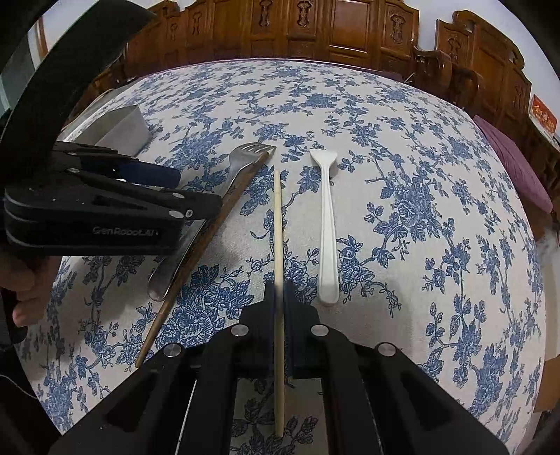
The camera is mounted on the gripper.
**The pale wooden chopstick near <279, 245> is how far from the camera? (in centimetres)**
Roughly 14.2 centimetres from the viewpoint.

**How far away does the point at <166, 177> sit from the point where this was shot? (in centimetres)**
16.3 centimetres.

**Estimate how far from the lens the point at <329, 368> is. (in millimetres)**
Estimated at 61 millimetres.

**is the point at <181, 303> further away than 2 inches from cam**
yes

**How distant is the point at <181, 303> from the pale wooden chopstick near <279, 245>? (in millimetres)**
My estimate is 76 millimetres.

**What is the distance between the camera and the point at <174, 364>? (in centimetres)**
6.0 centimetres or so.

